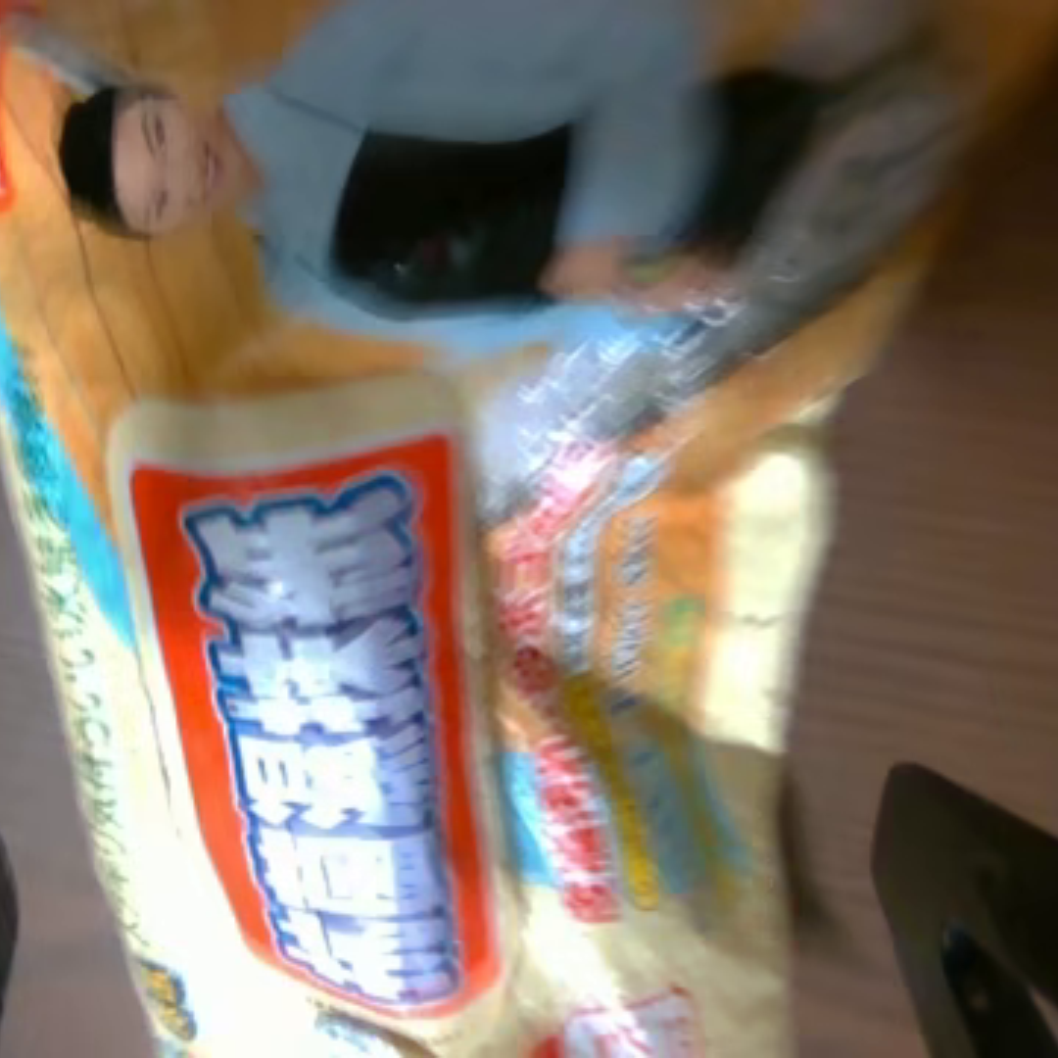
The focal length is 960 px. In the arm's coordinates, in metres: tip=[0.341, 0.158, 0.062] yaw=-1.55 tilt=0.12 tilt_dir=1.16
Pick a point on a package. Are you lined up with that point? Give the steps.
Package: at (418, 571)
Spot straight below the gripper: (441, 702)
Error right in the picture ≈ -0.004 m
Error up in the picture ≈ 0.019 m
Picture right, in the arm's axes = (cos(yaw), sin(yaw)) = (cos(-1.55), sin(-1.55)) = (0.021, -1.000)
Picture up, in the arm's axes = (-sin(yaw), cos(yaw)) = (1.000, 0.021)
Move = error right × picture right + error up × picture up = -0.004 × (0.021, -1.000) + 0.019 × (1.000, 0.021) = (0.019, 0.004) m
New position = tip + move = (0.341, 0.158) + (0.019, 0.004) = (0.360, 0.162) m
Distance to move = √(0.019² + 0.004²) = 0.019 m
Lined up (within 0.02 m)? 0.019 < 0.02, so yes
